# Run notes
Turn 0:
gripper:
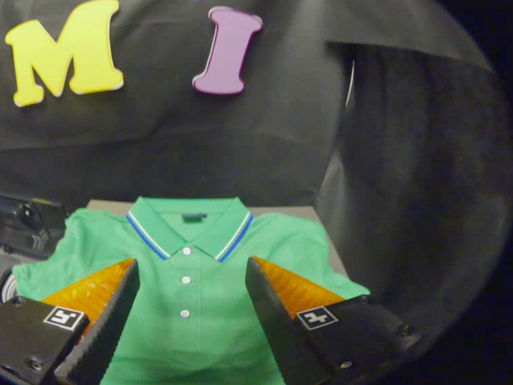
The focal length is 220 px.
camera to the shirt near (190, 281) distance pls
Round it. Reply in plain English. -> I'd say 0.19 m.
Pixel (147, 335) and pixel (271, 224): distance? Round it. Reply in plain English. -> Roughly 0.21 m.
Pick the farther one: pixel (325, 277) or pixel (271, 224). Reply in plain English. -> Pixel (271, 224) is further away.
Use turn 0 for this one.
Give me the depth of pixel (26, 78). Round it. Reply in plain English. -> It's roughly 0.25 m from the lens.
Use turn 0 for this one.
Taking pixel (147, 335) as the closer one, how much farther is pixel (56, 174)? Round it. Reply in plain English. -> Pixel (56, 174) is 0.36 m farther back.
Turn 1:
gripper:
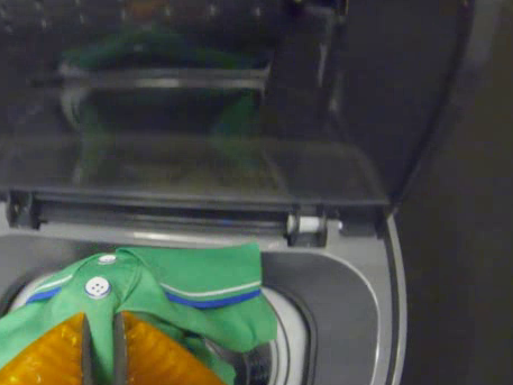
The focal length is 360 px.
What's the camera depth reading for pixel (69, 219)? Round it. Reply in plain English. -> Estimated at 0.24 m.
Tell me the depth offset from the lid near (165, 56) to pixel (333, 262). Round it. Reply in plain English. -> Pixel (333, 262) sits 0.09 m further back.
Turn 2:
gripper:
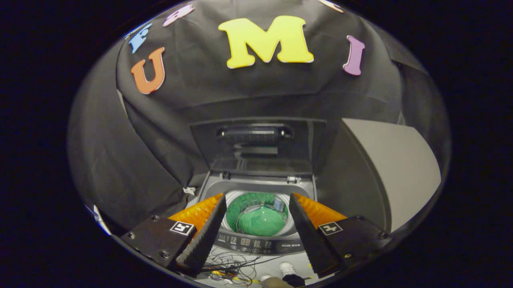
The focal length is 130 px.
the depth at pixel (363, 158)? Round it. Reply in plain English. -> Somewhere near 0.18 m.
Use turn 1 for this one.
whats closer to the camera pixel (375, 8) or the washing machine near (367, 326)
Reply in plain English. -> Pixel (375, 8) is the nearer one.
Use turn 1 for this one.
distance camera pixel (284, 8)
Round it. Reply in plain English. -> Approximately 0.15 m.
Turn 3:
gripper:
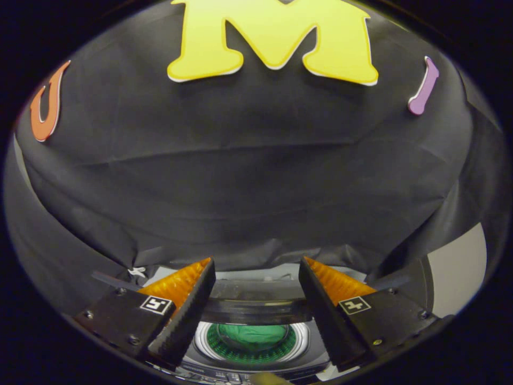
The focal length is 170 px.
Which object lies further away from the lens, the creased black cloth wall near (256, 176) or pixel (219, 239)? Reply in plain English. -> Pixel (219, 239) lies farther out.
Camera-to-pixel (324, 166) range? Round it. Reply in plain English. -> The camera is 0.41 m from pixel (324, 166).
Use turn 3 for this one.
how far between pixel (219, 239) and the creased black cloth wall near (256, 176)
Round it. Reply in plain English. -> I get 0.42 m.
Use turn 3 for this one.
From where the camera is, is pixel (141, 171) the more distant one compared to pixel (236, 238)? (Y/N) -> N
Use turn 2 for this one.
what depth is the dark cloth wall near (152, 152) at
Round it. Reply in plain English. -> The depth is 0.69 m.
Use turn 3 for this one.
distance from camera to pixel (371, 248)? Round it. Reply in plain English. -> About 0.78 m from the camera.
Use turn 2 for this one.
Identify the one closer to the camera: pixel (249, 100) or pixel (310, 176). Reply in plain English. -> Pixel (310, 176).
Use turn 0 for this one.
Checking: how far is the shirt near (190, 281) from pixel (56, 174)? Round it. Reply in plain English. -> Close to 0.67 m.
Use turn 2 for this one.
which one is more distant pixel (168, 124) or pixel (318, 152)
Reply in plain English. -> The farther one is pixel (168, 124).
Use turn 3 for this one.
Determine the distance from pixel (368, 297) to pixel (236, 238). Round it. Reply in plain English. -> About 0.66 m apart.
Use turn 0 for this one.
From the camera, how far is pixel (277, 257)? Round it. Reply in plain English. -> The depth is 0.24 m.
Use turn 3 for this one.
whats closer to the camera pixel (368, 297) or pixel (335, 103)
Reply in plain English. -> Pixel (368, 297) is closer.
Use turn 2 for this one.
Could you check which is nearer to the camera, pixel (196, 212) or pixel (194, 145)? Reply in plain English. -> Pixel (196, 212) is the nearer one.
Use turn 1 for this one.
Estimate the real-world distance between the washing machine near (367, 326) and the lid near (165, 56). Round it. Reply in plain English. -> Roughly 0.23 m in a straight line.
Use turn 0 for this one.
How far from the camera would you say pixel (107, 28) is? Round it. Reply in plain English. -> It's 0.27 m away.
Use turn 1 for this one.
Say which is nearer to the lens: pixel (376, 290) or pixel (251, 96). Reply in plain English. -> Pixel (251, 96), it seems.
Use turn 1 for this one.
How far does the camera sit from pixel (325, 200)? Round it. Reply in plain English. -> 0.26 m.
